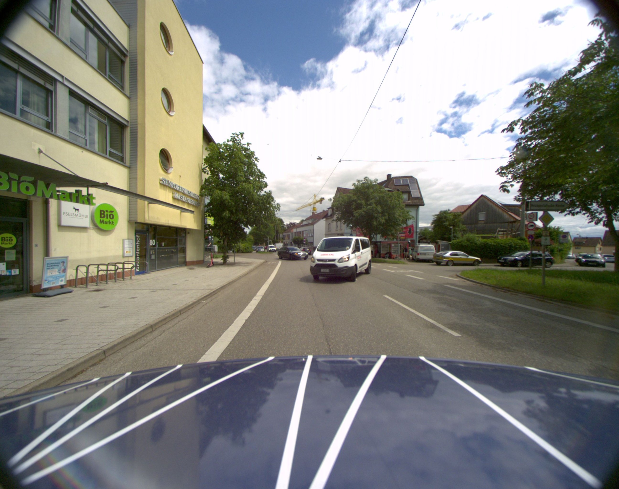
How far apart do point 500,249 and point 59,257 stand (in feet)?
103

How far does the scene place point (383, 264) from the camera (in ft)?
71.4

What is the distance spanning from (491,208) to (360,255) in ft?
97.2

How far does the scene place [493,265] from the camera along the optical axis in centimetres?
2149

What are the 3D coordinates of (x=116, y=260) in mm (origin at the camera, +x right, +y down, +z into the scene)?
(-8619, 599, 9663)

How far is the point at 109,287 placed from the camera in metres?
8.52

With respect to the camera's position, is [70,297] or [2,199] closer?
[2,199]

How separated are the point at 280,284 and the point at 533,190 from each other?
54.1 ft

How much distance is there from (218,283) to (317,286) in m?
4.60

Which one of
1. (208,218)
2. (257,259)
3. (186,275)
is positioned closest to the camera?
(186,275)

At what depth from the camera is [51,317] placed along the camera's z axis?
5.16m

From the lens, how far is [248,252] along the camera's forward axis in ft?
131

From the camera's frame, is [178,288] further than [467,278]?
No

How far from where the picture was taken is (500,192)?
8947mm

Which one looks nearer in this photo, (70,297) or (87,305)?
(87,305)

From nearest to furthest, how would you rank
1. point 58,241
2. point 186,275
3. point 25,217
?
point 25,217 → point 58,241 → point 186,275

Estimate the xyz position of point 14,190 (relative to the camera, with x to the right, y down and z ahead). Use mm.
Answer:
(-6957, -1325, 5111)

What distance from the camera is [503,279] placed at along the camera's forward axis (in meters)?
9.93

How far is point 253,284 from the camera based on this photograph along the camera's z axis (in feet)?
32.3

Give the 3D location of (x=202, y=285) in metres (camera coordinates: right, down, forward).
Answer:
(-4.56, 1.65, 9.19)

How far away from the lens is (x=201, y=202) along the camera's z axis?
1636cm

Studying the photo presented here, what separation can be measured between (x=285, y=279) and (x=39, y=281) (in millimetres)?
8394

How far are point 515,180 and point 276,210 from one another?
14.7 meters
